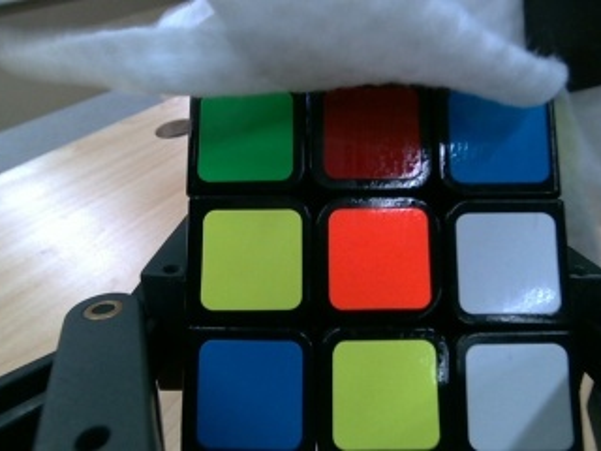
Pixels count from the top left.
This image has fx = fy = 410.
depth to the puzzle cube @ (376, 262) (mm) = 69
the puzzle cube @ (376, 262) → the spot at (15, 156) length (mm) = 2091
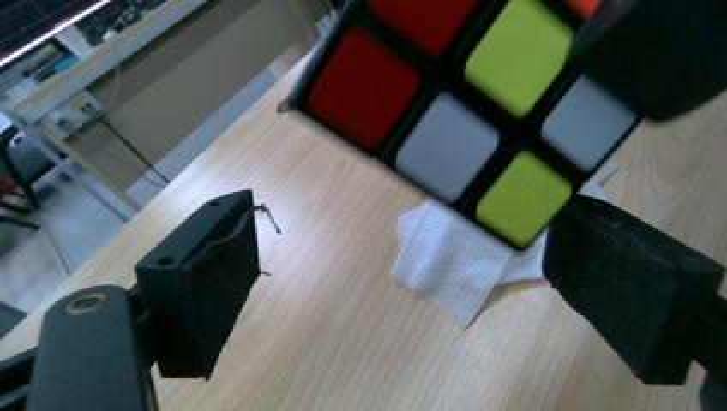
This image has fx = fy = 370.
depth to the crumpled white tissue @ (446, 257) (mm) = 209
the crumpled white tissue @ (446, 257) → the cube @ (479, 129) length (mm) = 139
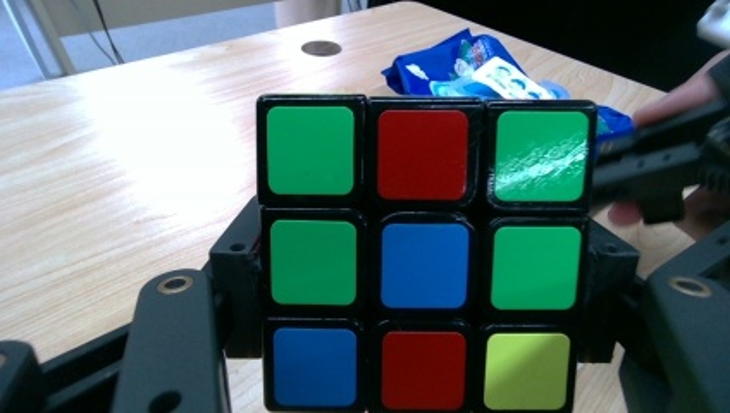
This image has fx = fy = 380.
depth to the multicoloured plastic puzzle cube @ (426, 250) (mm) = 72
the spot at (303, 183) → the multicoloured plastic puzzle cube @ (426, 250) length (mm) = 27
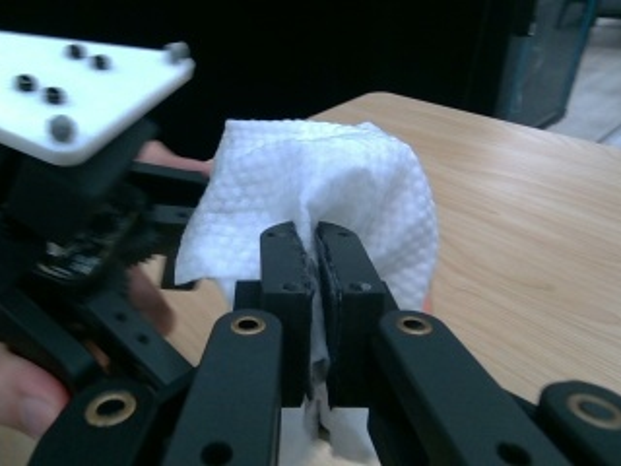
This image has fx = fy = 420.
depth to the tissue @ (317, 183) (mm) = 107
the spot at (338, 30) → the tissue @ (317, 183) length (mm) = 1429
